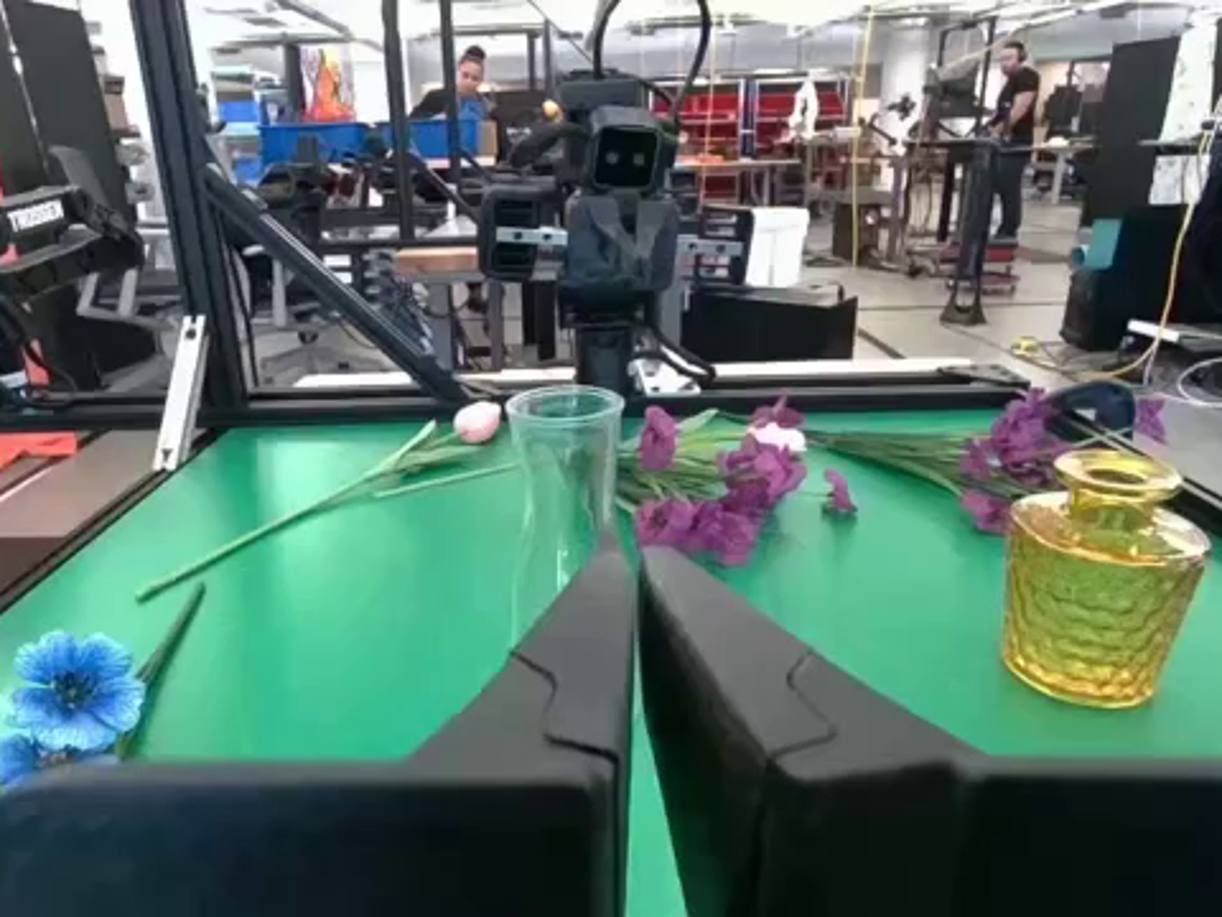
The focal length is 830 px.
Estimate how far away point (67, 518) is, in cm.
59.6
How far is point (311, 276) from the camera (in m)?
0.73
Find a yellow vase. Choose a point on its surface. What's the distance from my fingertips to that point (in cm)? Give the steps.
Where the fingertips would meet: at (619, 593), depth ≈ 10.9 cm
Yellow vase: at (1106, 556), depth ≈ 32.8 cm
Ahead = object depth - fingertip depth = 32.8 - 10.9 = 21.9 cm
Right of the fingertips ≈ 21.7 cm
Down from the fingertips ≈ 2.3 cm
Total distance = √(ahead² + right² + down²) = √(21.9² + 21.7² + 2.3²) = 30.9 cm
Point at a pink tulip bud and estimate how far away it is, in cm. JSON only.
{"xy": [477, 421], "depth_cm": 69.5}
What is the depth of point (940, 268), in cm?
503.9
